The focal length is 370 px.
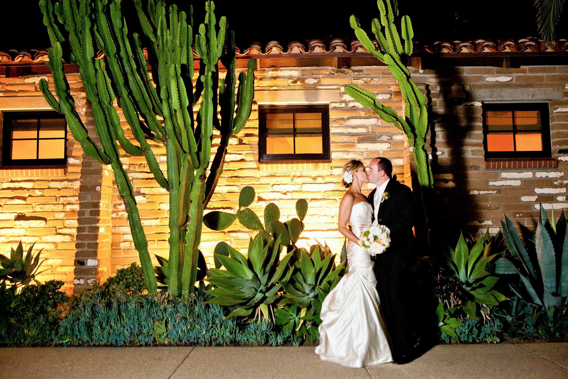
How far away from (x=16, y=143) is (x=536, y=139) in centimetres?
807

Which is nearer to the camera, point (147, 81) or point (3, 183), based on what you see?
point (147, 81)

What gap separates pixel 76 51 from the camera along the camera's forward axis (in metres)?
3.85

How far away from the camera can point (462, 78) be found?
5.57 meters

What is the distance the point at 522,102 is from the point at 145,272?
581 cm

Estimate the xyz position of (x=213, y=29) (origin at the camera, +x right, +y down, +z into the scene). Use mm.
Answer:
(-736, -1665, 3859)

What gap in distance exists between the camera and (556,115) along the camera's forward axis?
18.1 feet

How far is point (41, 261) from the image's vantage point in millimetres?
5477

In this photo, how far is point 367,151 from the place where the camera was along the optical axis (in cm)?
546

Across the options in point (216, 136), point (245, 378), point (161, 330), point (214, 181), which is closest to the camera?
point (245, 378)

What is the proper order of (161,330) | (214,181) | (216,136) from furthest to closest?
(216,136)
(214,181)
(161,330)

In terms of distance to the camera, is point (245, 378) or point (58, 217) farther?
point (58, 217)

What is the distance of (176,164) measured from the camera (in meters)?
4.09

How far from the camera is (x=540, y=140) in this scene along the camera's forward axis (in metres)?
5.69

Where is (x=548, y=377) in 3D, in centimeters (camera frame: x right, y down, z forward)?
(199, 141, 278)

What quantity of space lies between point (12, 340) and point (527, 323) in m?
5.17

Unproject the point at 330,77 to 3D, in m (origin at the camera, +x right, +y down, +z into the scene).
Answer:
(0.70, -1.68, 5.56)

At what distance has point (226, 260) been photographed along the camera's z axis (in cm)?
371

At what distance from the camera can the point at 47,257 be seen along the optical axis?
5445 mm

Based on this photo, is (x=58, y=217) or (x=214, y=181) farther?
(x=58, y=217)

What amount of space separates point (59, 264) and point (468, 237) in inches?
237

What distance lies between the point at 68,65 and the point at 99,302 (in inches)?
142

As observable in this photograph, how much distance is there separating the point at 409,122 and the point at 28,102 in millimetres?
5487
